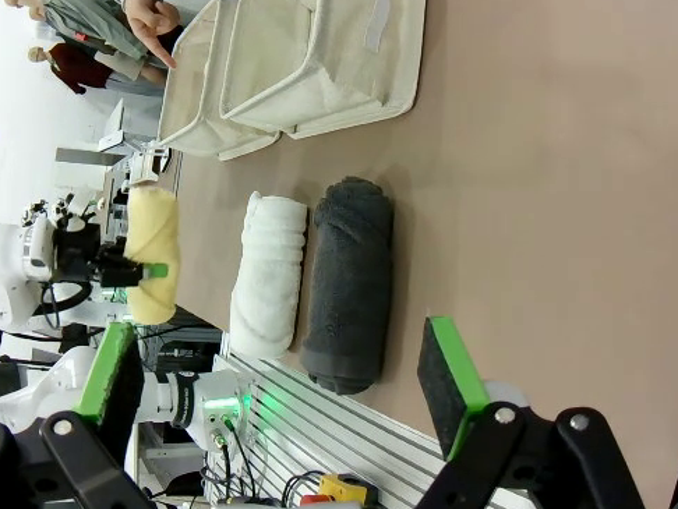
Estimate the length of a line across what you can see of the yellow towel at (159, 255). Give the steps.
Real span ≈ 8.1 cm
Opposite edges: (126, 255), (179, 255)
Span in the image = 179 - 126 = 53 px
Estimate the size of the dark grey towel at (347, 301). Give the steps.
Real span ≈ 21.5 cm
Opposite edges: (339, 393), (360, 178)
Span in the image = sqrt((360 - 339)^2 + (393 - 178)^2) = 216 px
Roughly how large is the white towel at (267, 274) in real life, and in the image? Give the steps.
Real span ≈ 20.7 cm
Opposite edges: (256, 357), (279, 197)
Span in the image = sqrt((279 - 256)^2 + (357 - 197)^2) = 162 px
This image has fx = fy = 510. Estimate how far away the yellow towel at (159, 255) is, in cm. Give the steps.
Depth = focal length * real span / span in the image = 510 * 8.1 / 53 = 77.9 cm
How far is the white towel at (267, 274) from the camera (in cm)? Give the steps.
Depth = focal length * real span / span in the image = 510 * 20.7 / 162 = 65.2 cm
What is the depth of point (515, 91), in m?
0.396
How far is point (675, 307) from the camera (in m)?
0.246
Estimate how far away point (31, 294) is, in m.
0.725
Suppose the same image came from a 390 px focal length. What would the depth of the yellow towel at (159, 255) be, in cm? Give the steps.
Depth = focal length * real span / span in the image = 390 * 8.1 / 53 = 59.6 cm
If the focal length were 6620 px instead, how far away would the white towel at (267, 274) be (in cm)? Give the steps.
Depth = focal length * real span / span in the image = 6620 * 20.7 / 162 = 845.9 cm
